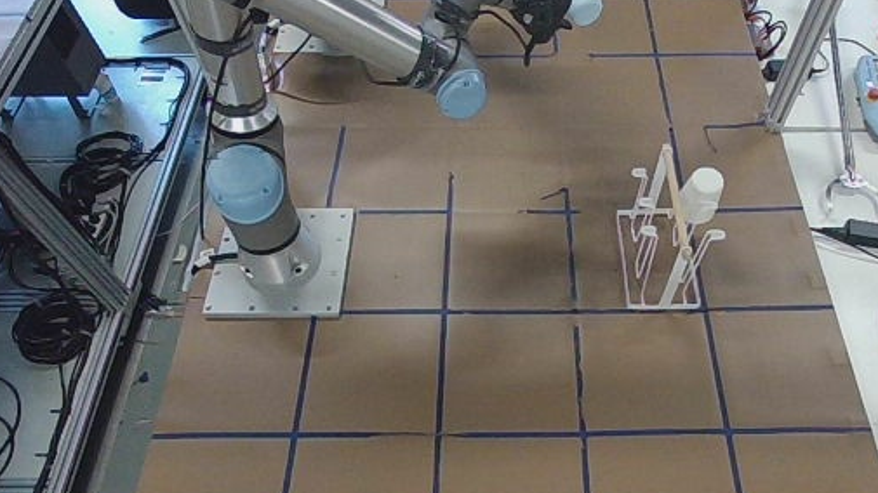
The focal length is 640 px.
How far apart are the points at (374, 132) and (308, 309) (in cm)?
47.0
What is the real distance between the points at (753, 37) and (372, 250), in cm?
111.6
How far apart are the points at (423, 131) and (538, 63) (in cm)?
34.6
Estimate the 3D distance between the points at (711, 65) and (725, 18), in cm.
19.8
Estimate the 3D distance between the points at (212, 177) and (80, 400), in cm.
117.0
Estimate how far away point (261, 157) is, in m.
1.045
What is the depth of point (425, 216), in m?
1.297
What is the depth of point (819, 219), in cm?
137.1
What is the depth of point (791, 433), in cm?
105.6
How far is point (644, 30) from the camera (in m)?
1.579
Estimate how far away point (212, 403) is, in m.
1.091
